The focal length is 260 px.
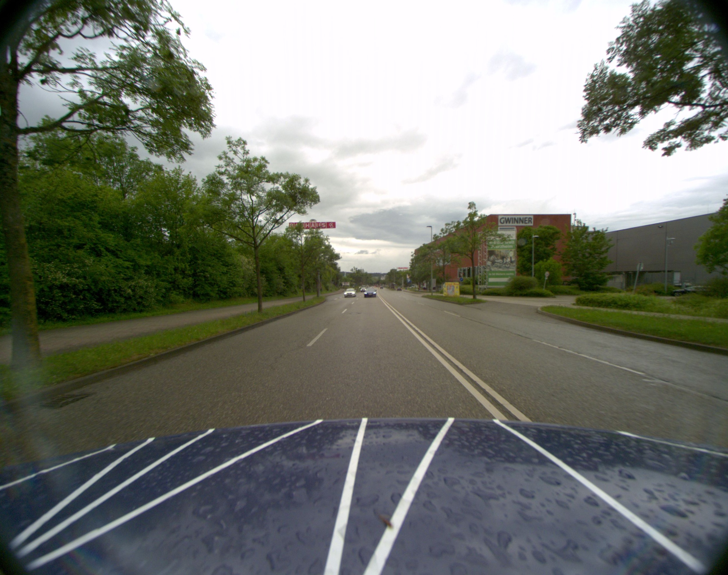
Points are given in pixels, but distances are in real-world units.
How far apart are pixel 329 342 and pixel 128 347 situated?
523 centimetres

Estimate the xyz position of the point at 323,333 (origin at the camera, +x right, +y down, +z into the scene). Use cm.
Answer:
(-157, 160, 957)

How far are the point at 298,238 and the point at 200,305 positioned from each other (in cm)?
937

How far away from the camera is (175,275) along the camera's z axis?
18239 millimetres

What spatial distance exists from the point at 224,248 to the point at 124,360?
19970 millimetres

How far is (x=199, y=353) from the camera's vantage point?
7243mm

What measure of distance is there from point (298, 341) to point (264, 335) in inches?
81.9

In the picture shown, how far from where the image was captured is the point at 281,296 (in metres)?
34.9

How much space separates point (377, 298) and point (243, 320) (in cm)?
2413

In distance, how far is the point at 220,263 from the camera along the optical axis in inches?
888

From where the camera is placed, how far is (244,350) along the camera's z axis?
734 centimetres

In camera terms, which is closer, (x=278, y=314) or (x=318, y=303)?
(x=278, y=314)

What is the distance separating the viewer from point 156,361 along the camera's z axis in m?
6.04

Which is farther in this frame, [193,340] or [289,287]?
[289,287]

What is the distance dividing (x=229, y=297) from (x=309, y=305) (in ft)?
27.1

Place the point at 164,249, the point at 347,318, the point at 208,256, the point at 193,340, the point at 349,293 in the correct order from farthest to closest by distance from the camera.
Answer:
the point at 349,293
the point at 208,256
the point at 164,249
the point at 347,318
the point at 193,340

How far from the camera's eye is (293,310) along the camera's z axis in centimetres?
1761

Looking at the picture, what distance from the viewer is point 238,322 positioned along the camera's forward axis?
11.3 meters

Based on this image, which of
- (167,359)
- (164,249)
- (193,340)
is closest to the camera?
(167,359)

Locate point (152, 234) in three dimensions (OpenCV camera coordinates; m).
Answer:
(-13.30, -3.48, 15.98)

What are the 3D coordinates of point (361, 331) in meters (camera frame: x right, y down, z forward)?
(-0.16, 1.54, 9.66)

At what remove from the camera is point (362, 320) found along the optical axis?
12.9 meters

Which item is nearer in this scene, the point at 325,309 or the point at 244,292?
the point at 325,309
